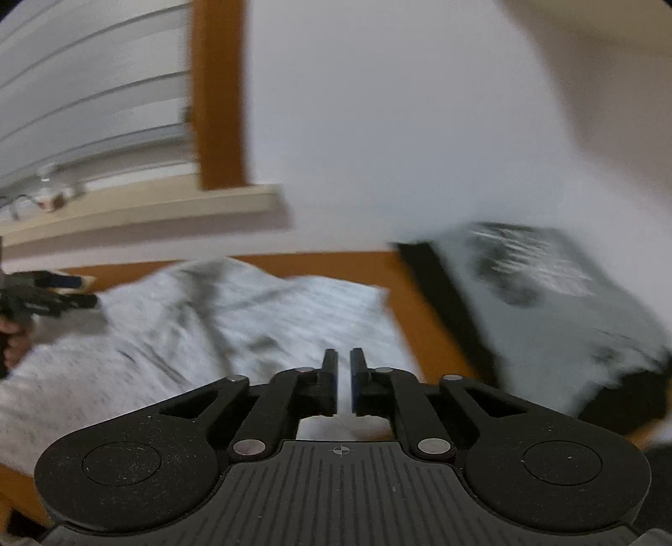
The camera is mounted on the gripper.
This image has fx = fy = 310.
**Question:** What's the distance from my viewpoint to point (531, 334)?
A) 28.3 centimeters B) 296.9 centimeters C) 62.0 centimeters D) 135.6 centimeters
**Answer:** A)

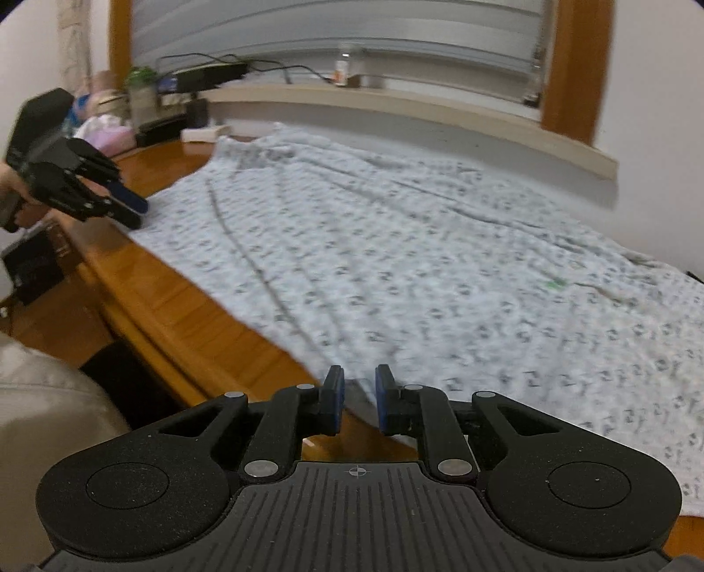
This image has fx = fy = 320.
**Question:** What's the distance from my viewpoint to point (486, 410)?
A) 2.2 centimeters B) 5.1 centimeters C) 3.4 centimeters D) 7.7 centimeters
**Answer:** D)

